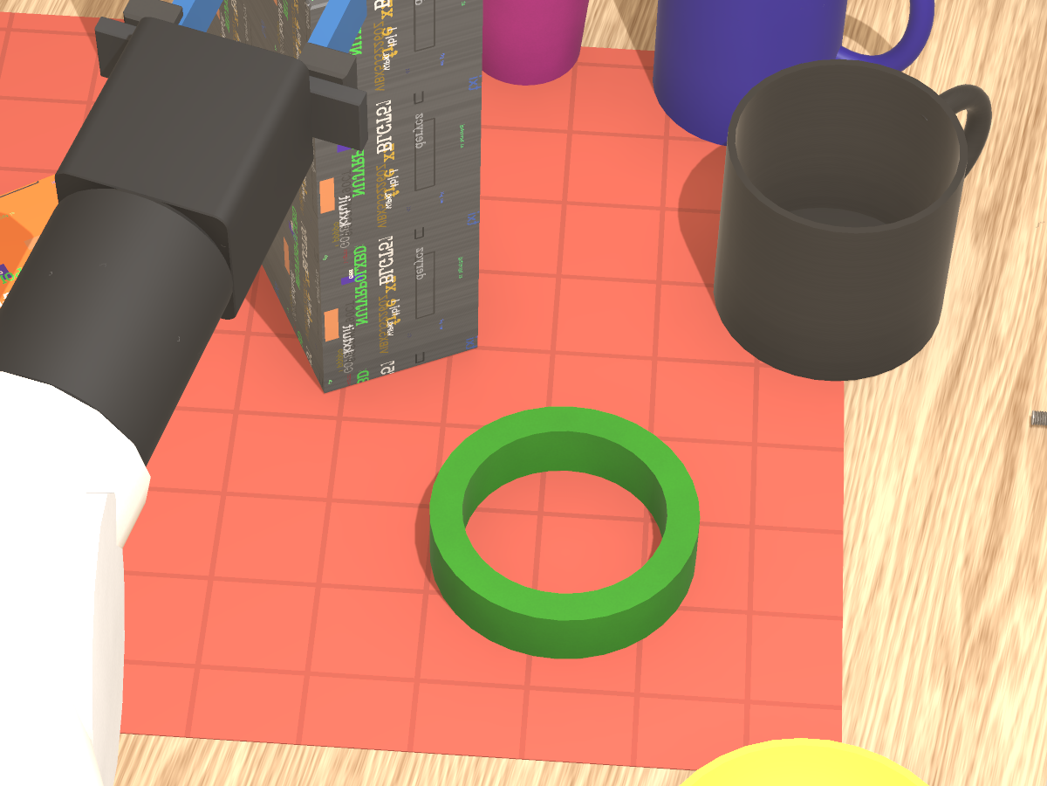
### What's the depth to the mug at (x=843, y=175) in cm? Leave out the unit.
141

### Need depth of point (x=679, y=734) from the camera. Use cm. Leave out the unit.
126

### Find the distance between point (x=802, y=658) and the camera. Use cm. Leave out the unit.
128

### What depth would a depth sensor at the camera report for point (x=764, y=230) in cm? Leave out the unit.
132

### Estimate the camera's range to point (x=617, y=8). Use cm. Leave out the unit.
150

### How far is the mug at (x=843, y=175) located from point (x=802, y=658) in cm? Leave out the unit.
22

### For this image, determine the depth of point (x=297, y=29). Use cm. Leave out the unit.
123

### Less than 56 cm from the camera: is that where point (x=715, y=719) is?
Nope.

